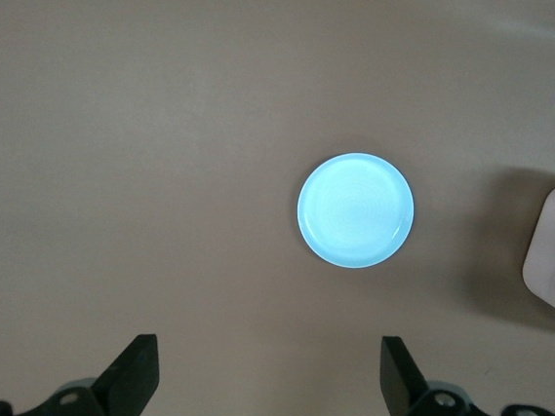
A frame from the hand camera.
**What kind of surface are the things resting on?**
A plain greyish-beige surface

**From the camera, how far is the blue plate at [356, 210]?**
61.4 cm

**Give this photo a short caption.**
Blue plate below a robot gripper

**How far from the spot at pixel [92, 399] is the blue plate at [356, 210]?**
54.2 cm

**For this image, determine the depth of the spot at pixel [230, 14].**
59.8 cm

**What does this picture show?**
A round light blue plate lies on a plain surface, with two black gripper fingers at the bottom and part of a pale object at the right edge.

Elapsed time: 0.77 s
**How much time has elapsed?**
0.77 s

**Depth to the spot at pixel [32, 208], please.**
65.4 cm

